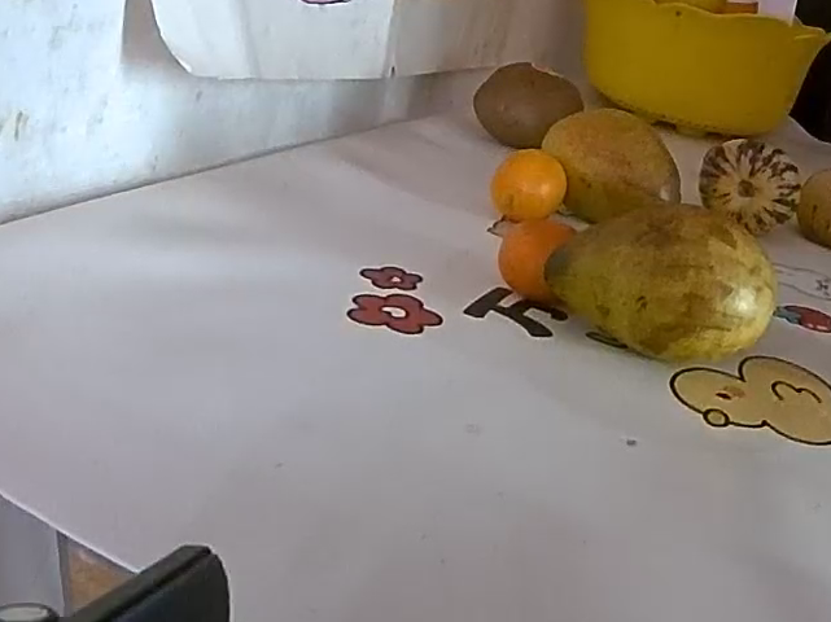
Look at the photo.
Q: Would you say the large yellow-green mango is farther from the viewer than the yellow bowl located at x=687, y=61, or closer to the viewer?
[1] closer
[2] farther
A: 1
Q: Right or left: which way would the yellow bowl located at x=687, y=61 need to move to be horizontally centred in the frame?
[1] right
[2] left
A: 2
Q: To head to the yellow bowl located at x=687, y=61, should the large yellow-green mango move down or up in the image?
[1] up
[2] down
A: 1
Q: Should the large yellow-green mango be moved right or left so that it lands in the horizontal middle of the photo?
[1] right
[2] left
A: 2
